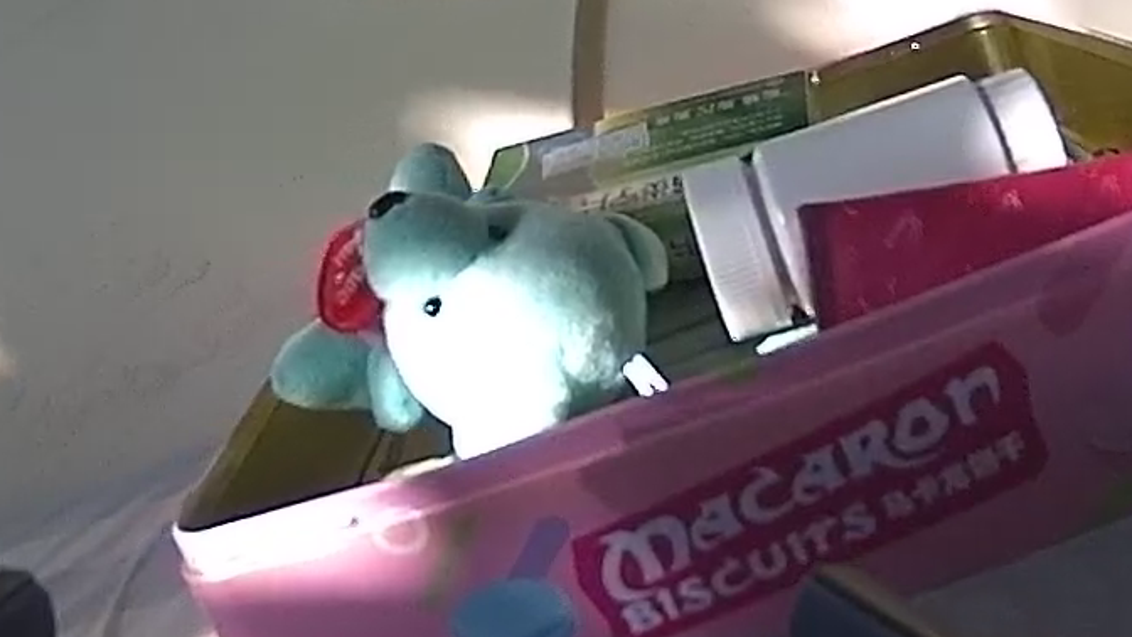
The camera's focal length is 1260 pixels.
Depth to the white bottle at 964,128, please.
31.9 cm
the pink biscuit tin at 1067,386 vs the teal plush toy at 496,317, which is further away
the teal plush toy
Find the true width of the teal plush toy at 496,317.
6.7 cm
